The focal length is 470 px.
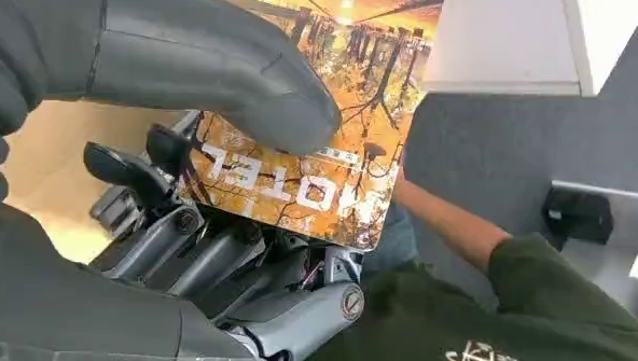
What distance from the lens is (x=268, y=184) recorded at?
124 mm

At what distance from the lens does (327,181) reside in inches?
4.84

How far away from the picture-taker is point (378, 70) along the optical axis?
12.6 centimetres

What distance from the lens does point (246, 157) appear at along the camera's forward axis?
12.5 cm

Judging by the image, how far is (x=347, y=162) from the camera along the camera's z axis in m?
0.123
